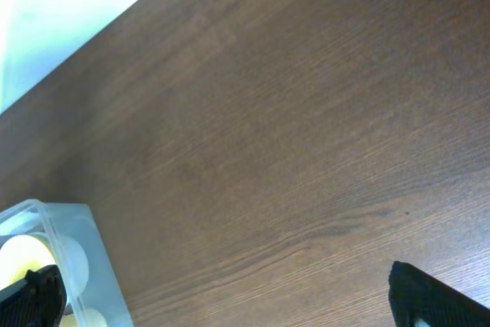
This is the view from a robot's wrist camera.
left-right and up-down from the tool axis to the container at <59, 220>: 21.0 centimeters to the left / 17.0 centimeters down
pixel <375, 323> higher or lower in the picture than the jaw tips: lower
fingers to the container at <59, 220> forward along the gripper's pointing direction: 27.7 centimeters
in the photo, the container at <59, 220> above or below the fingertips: above
